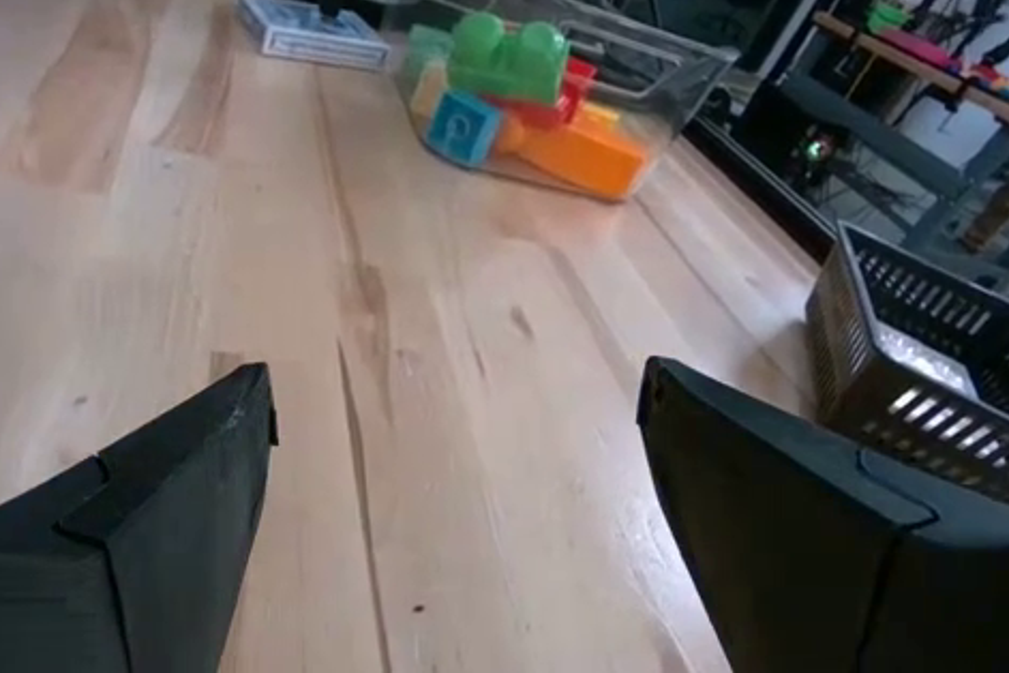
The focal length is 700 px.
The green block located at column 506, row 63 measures 34 mm across.
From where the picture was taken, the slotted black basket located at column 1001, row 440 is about 260 mm away.
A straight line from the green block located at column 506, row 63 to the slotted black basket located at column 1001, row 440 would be 277 mm long.
